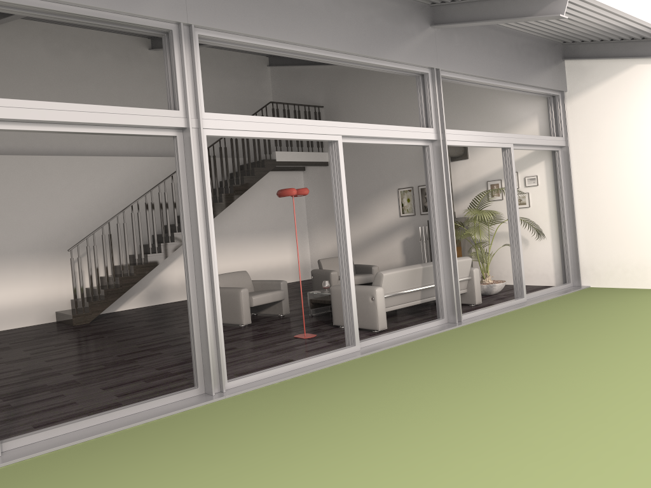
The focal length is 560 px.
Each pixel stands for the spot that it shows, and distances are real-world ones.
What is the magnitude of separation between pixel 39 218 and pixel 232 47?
667 centimetres

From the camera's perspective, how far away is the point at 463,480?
2.81 m

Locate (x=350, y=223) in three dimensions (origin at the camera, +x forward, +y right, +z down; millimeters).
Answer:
(12792, 570, 26)

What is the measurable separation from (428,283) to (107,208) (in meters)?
6.64

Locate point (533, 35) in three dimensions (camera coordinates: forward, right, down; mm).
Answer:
(8244, 3047, -2728)

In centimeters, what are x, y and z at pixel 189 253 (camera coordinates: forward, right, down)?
(466, -112, 26)

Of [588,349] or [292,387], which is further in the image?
[588,349]

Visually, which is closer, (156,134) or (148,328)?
(156,134)

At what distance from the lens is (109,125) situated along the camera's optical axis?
427cm

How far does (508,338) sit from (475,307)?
2.05 metres

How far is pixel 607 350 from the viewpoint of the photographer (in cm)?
500

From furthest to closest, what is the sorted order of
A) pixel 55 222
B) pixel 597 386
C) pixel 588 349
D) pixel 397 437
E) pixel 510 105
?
pixel 55 222
pixel 510 105
pixel 588 349
pixel 597 386
pixel 397 437

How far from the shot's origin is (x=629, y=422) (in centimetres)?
335

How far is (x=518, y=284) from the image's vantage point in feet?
25.7

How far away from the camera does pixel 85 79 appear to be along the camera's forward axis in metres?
11.7

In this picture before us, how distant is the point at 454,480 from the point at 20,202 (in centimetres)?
940

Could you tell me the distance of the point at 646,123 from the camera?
7.98m

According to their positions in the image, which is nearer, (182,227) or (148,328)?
(182,227)

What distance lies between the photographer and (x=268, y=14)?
5.16 metres

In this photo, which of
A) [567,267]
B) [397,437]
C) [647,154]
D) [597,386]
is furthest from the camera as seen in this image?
[567,267]

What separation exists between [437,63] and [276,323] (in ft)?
13.3

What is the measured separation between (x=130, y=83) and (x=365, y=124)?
8149mm

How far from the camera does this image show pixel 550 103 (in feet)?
29.1
